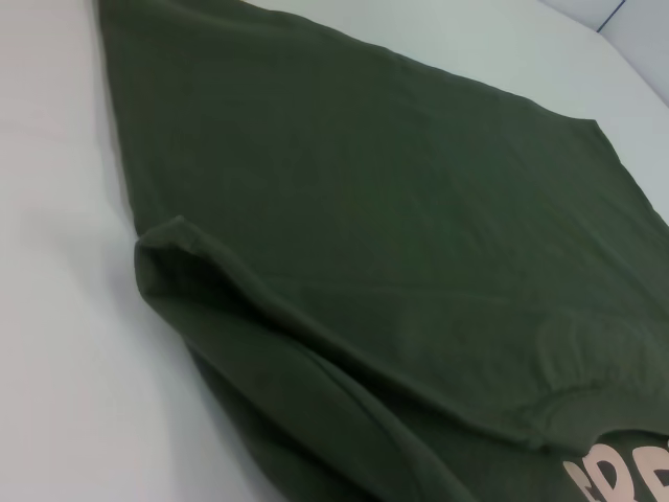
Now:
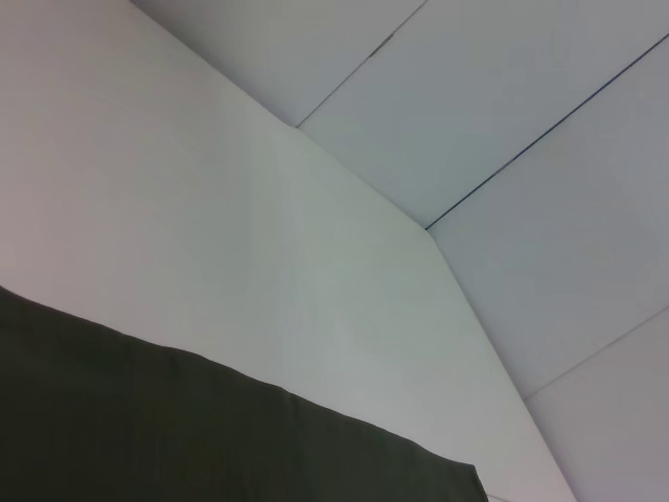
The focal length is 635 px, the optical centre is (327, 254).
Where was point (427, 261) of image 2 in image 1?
[606, 65]
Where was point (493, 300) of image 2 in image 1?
out of view
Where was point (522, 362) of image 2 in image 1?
out of view
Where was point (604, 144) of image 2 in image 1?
out of view
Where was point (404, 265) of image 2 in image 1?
[580, 70]
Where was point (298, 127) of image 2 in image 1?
out of view
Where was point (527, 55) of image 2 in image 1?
out of view
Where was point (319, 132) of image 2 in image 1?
out of view
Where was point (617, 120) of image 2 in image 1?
out of view
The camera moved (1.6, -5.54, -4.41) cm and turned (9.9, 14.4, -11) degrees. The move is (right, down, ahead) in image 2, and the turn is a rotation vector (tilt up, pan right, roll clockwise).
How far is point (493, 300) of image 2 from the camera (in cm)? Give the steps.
Match in image 1: out of view, so can't triangulate
Depth ≈ 105.0 cm
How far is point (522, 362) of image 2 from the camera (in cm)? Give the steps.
Match in image 1: out of view, so can't triangulate
Depth ≈ 98.2 cm
